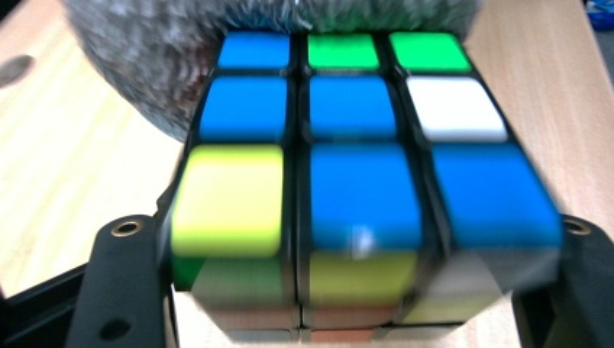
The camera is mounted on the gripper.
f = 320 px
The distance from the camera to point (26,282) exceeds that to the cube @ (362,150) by 5.4 inches.
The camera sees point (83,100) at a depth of 11.1 inches.
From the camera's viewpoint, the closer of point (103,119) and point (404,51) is point (404,51).
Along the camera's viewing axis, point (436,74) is 2.9 inches out.
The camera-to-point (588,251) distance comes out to 2.5 inches.
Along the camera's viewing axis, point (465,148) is 2.4 inches out.
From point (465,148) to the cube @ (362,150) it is 0.8 inches.
